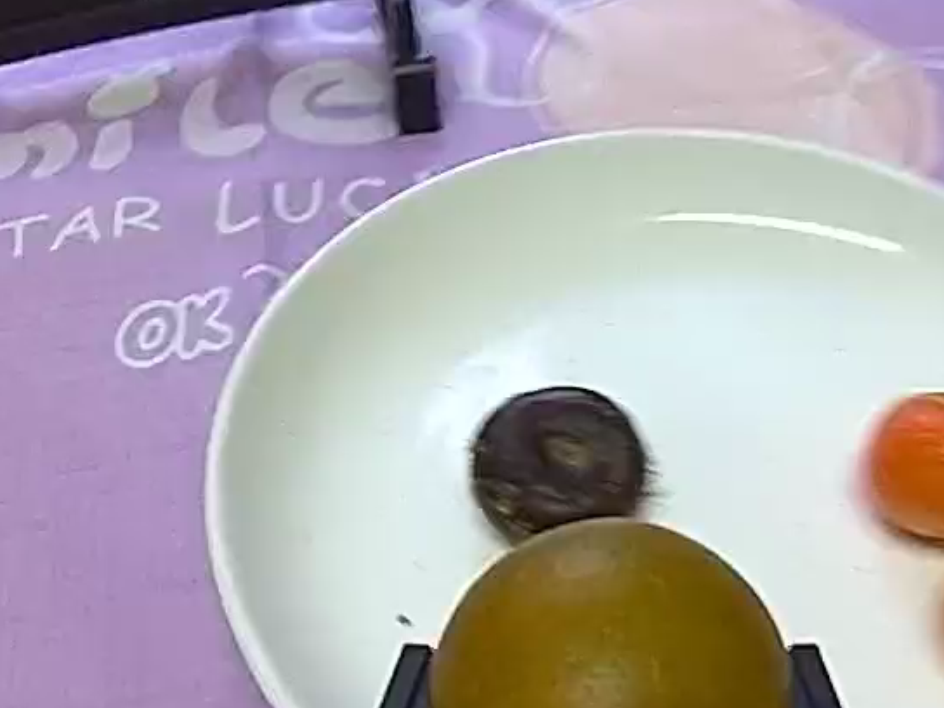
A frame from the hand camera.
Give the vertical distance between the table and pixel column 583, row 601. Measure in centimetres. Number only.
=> 13.6
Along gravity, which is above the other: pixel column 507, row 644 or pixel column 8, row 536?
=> pixel column 507, row 644
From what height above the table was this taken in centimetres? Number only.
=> 22.3
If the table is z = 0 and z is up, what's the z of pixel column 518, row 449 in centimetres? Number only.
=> 2.5
